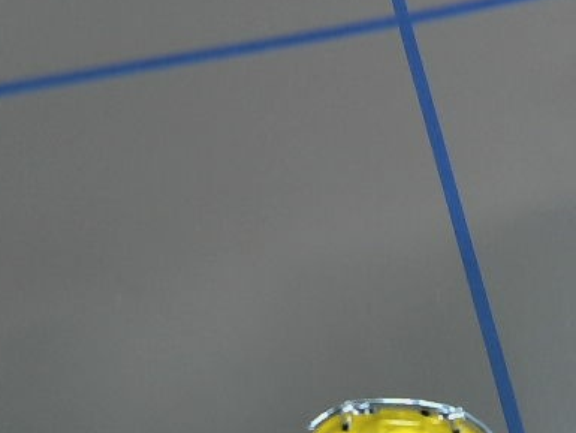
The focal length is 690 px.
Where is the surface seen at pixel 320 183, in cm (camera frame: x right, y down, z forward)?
(2.3, -2.3, 47.6)

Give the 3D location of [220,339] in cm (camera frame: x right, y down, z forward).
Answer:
(-4.4, 8.0, 45.6)

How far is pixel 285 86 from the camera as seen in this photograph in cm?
49.4

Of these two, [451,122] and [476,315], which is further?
[451,122]

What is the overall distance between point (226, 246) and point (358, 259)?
0.089 metres

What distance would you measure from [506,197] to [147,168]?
0.249 metres

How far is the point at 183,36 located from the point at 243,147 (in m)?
0.096

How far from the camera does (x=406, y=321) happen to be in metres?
0.452

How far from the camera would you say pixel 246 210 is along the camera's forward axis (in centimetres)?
47.5

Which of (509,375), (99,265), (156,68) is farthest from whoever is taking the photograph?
(156,68)

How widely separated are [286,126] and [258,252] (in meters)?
0.092

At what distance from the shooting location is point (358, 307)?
17.93 inches

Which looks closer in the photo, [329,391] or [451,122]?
[329,391]

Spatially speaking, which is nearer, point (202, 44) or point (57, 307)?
point (57, 307)

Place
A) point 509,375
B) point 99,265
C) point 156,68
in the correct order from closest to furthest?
1. point 509,375
2. point 99,265
3. point 156,68

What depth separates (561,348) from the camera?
0.444m

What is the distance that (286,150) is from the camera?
19.02 inches

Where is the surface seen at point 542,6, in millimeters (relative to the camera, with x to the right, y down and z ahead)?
(188, -156, 500)

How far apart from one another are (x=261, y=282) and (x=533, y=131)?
0.219m

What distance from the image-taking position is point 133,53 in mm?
506

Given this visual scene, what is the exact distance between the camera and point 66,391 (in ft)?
1.487

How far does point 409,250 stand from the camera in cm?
46.2

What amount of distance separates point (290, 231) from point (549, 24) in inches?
9.64
